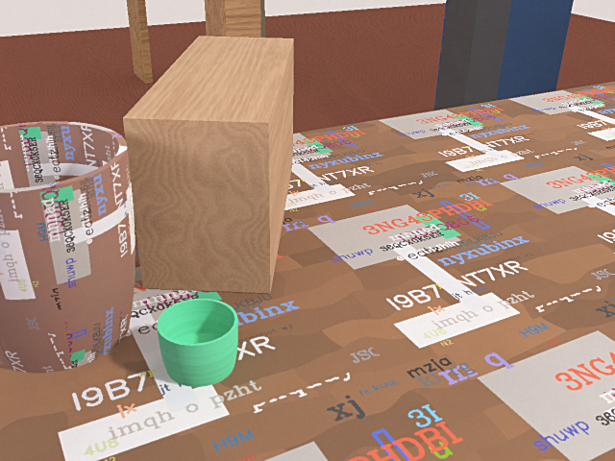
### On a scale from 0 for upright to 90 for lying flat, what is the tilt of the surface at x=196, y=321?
4°

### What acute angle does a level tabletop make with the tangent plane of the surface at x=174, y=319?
89°

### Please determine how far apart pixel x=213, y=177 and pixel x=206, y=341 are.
8.0 centimeters

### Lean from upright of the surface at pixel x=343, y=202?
90°

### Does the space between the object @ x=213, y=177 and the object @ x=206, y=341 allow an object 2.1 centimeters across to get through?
Yes

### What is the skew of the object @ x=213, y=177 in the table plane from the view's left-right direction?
87°

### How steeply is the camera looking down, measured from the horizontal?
28°

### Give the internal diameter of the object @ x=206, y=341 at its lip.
3.3 centimeters

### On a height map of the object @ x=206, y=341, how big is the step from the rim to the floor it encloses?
1.8 centimeters

